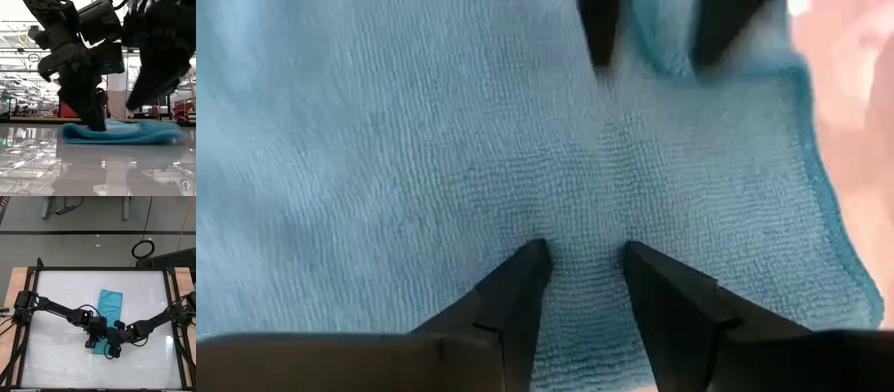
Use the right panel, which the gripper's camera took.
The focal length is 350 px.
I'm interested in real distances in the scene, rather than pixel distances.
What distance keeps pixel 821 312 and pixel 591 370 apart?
3.33 inches

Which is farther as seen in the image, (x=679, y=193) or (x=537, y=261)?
(x=679, y=193)

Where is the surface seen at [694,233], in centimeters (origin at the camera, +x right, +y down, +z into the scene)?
(5.0, 1.2, 12.0)

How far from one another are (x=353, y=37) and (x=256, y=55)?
1.07 inches

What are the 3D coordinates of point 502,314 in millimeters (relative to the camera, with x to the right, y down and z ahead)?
(-8, 21, 64)

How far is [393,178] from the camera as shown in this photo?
10.8 centimetres

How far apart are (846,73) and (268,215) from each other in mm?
206

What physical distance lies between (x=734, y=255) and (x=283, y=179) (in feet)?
0.476

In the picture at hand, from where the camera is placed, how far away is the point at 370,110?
0.109 meters

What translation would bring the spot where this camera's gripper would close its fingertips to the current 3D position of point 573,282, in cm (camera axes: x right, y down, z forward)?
(-0.2, 0.7, 0.1)

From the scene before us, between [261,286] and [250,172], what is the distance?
33mm

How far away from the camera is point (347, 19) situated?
0.354 ft

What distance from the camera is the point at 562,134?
117 millimetres

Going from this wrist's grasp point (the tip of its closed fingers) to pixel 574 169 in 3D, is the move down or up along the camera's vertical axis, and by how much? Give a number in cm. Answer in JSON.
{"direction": "up", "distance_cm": 2.9}

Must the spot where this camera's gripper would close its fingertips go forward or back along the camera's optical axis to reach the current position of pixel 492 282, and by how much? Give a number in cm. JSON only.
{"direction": "back", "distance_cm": 3.2}

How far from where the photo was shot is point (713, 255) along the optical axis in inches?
4.72

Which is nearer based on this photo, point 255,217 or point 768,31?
point 255,217

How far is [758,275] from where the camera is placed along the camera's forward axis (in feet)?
0.398

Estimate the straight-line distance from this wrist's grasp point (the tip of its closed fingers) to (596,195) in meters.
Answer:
0.022

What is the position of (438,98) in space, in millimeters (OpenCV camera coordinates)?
(-35, -32, 112)

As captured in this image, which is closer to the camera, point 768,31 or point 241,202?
point 241,202

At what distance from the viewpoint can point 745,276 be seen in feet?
0.395

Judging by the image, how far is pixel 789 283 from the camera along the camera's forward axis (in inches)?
4.83

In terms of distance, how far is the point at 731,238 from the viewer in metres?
0.122

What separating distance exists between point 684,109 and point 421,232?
0.096 meters
